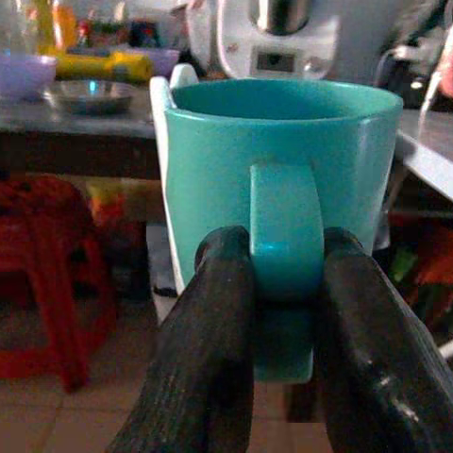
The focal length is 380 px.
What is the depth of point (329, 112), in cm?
17.1
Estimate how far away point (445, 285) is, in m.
1.053
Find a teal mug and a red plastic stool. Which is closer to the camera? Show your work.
Teal mug: pixel (284, 159), depth ≈ 9.2 cm
Red plastic stool: pixel (25, 224), depth ≈ 82.4 cm
Comparison: 9.2 < 82.4
Closer: teal mug
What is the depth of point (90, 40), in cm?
100.2
